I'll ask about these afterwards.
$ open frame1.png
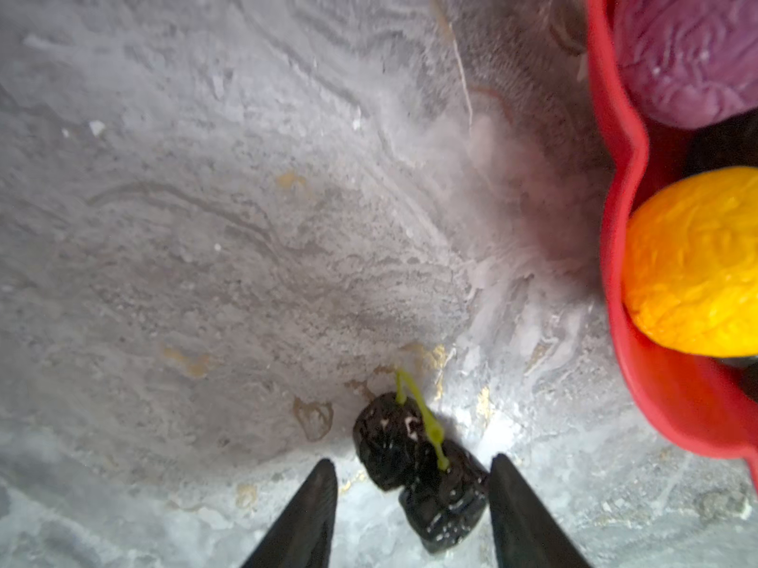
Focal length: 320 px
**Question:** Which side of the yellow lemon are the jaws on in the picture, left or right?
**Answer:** left

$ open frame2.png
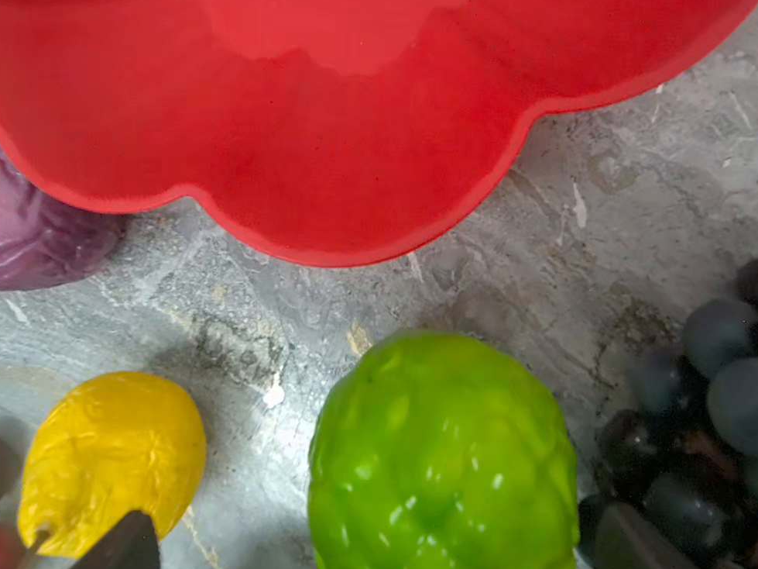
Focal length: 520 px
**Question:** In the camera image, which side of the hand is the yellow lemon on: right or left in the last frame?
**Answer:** left

